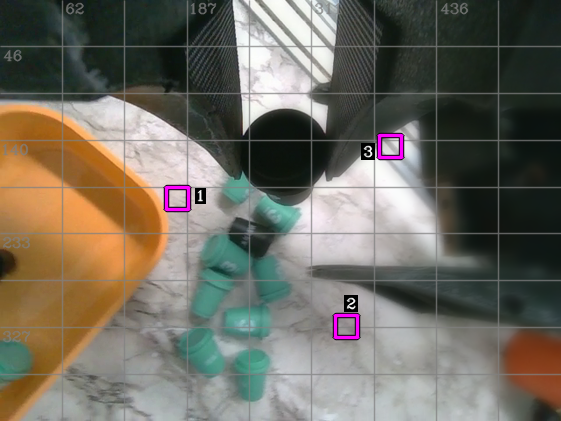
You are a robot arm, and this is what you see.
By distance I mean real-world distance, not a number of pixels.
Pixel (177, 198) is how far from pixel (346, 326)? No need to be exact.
241 millimetres
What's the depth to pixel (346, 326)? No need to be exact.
402 millimetres
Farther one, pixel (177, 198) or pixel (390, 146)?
Pixel (390, 146)
